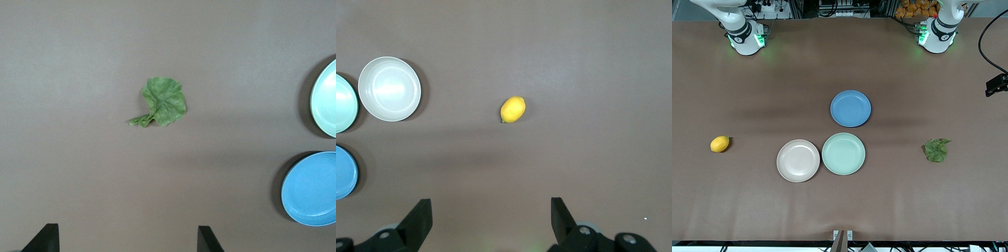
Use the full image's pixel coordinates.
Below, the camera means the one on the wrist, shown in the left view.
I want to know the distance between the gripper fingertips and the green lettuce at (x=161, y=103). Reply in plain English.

The green lettuce at (x=161, y=103) is 42.1 cm away.

